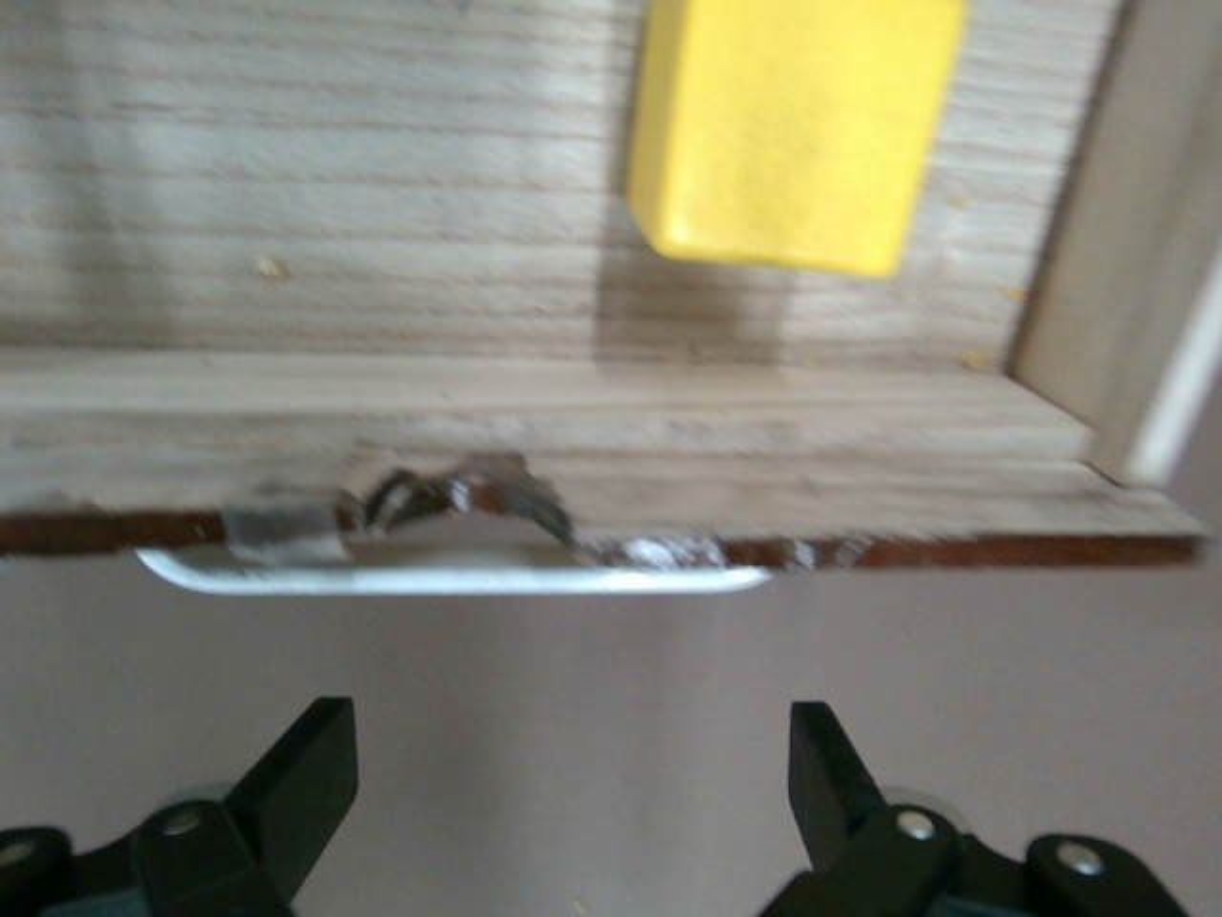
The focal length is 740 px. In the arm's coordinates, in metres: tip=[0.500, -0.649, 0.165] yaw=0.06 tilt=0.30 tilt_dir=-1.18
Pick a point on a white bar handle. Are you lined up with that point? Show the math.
White bar handle: pixel (449, 568)
Where the gripper would land: (558, 568)
Offset right in the image ≈ -0.026 m
Offset up in the image ≈ 0.031 m
Image right, in the arm's axes = (cos(yaw), sin(yaw)) = (cos(0.06), sin(0.06)) = (0.998, 0.060)
Image up, in the arm's axes = (-sin(yaw), cos(yaw)) = (-0.060, 0.998)
Move = offset right × image right + offset up × image up = -0.026 × (0.998, 0.060) + 0.031 × (-0.060, 0.998) = (-0.028, 0.029) m
Target = tip + move = (0.500, -0.649) + (-0.028, 0.029) = (0.472, -0.620) m
Length of the move = √((-0.028)² + 0.029²) = 0.040 m
Lined up (within 0.02 m)? 0.040 ≥ 0.02, so no
